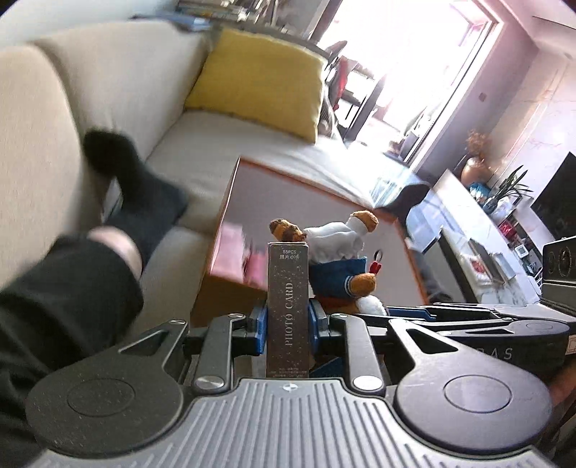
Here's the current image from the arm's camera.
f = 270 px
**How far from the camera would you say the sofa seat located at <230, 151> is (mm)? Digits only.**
600

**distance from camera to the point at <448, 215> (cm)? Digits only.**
215.7

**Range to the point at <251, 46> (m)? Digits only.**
0.786

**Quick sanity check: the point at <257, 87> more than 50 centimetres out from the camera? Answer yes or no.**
yes

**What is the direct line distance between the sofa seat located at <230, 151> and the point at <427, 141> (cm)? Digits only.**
247.9

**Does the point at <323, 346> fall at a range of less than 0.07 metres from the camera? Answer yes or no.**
no

